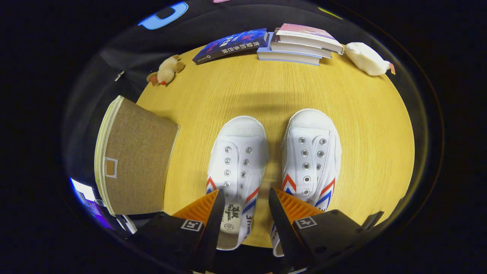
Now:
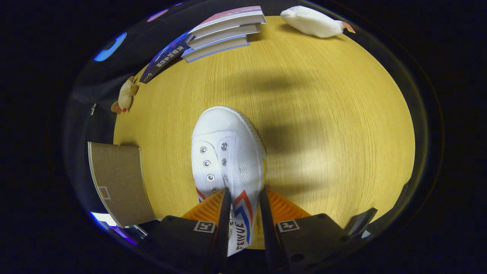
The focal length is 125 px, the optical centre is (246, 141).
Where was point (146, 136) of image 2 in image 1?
[192, 115]
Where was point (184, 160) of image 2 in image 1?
hidden
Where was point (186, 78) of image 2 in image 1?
[259, 74]
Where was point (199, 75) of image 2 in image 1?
[276, 76]
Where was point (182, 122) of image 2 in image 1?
[254, 112]
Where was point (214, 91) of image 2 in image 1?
[294, 95]
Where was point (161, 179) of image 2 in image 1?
[200, 166]
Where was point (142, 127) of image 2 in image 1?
[187, 106]
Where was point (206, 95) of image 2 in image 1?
[284, 96]
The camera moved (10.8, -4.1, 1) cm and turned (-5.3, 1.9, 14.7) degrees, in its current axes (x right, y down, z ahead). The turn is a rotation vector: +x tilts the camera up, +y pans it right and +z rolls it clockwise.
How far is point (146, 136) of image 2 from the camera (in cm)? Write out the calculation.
Match in image 1: (192, 115)
Lens distortion: too large to triangulate
Estimated depth ≈ 24.8 cm
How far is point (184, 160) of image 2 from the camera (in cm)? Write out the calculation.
Match in image 1: hidden, so can't triangulate
Estimated depth ≈ 19.9 cm
